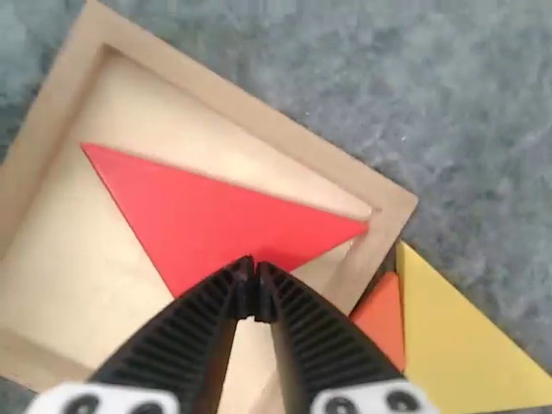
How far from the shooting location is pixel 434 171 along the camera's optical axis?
0.14 m

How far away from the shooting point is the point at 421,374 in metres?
0.15

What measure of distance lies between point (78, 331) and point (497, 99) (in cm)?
17.4

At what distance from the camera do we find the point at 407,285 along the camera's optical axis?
140 millimetres

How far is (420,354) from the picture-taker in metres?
0.14

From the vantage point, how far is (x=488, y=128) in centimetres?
14.5

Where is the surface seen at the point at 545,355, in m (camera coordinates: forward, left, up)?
(0.160, -0.112, -0.063)

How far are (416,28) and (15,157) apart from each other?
0.14 m

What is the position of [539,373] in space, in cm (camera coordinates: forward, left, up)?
(15.1, -10.4, -6.6)

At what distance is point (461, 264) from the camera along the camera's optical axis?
151 mm

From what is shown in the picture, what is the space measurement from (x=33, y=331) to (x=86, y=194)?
0.176ft

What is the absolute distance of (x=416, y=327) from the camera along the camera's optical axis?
143mm

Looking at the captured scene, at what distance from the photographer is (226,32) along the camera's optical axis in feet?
0.44

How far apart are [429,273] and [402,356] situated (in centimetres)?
3.2

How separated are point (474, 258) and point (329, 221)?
6.1 centimetres

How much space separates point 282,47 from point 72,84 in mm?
71

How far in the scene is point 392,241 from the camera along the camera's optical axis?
137 mm

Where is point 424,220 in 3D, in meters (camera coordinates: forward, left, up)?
(0.147, -0.057, -0.007)
